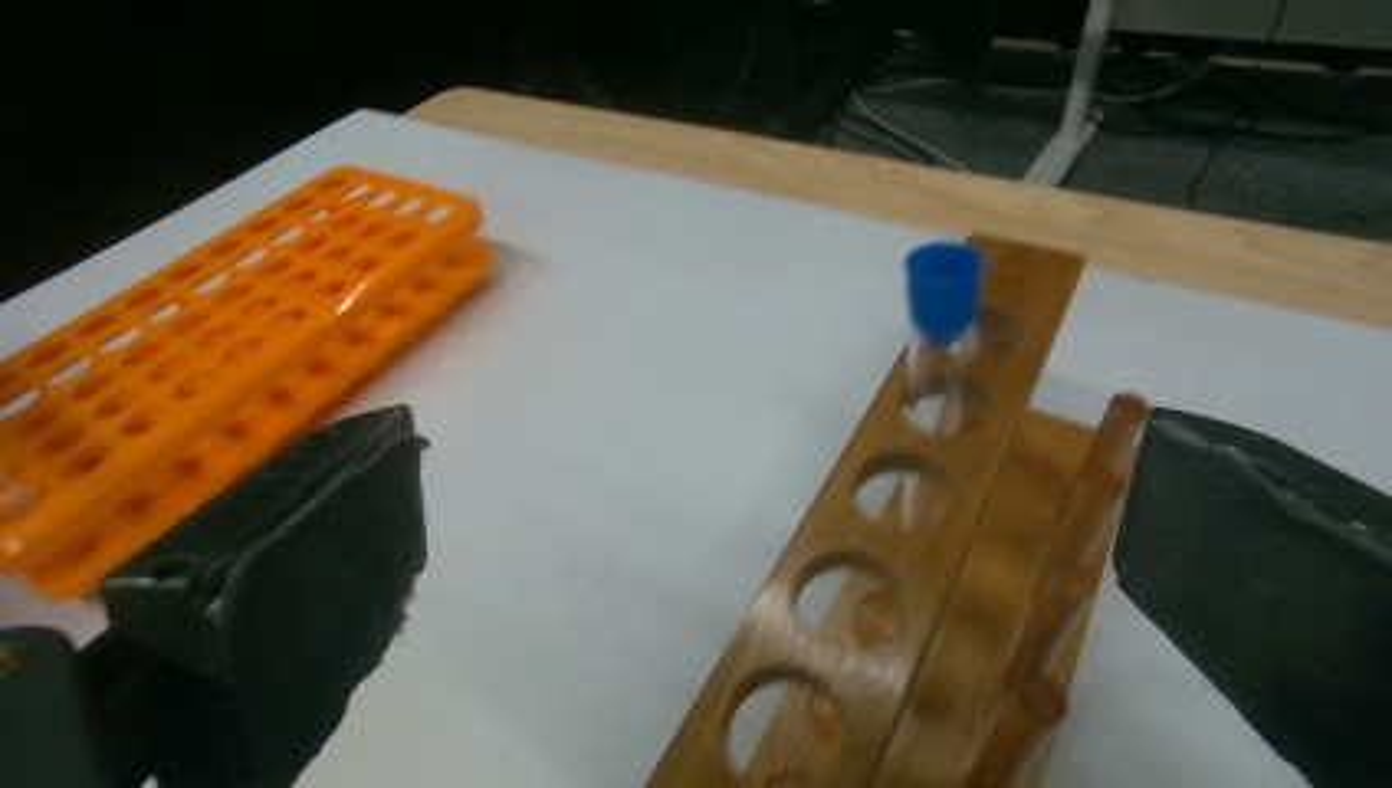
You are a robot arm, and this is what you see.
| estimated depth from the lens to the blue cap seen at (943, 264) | 15 centimetres |
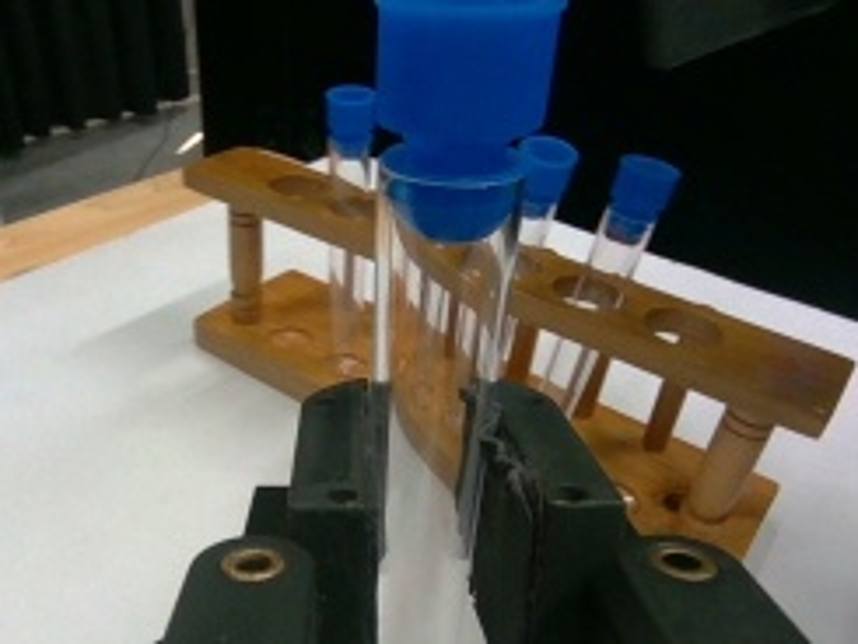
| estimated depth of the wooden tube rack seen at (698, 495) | 24 centimetres |
